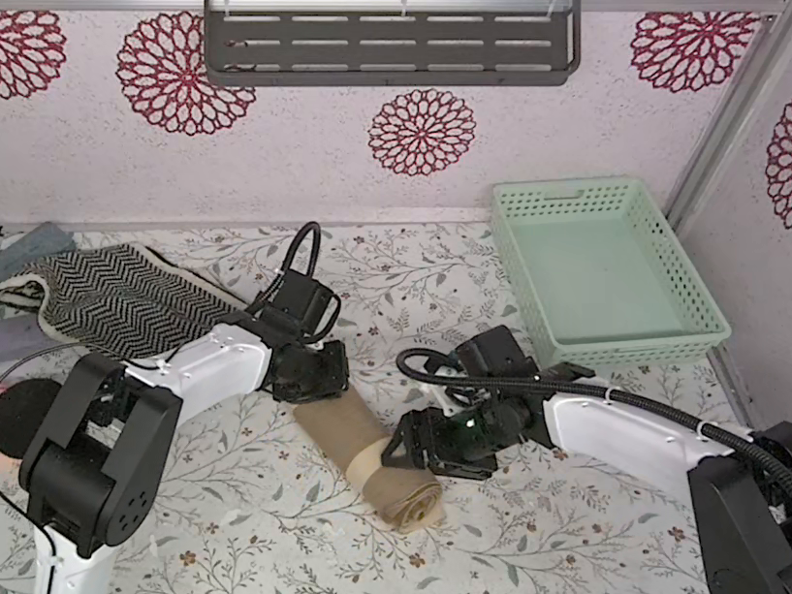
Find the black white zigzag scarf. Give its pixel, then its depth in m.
(109, 301), 1.062 m
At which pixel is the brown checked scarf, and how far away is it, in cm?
(408, 500), 84.7 cm
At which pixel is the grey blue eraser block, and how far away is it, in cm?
(47, 240), 118.6 cm
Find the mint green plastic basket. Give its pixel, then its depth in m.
(601, 276), 1.176 m
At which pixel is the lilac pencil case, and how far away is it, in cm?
(9, 338), 106.9 cm
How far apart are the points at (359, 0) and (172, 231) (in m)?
0.496
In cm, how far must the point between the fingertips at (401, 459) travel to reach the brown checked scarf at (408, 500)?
6.9
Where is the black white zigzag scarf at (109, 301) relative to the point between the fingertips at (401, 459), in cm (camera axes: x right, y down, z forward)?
-40.9, -19.8, 15.4
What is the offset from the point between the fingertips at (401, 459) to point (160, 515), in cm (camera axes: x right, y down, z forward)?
-30.6, 7.4, 1.1
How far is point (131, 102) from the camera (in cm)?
109.0
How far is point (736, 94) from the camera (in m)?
1.059
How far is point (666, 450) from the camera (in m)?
0.542
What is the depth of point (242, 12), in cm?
93.8
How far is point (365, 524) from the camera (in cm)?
90.5
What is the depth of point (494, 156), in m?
1.184
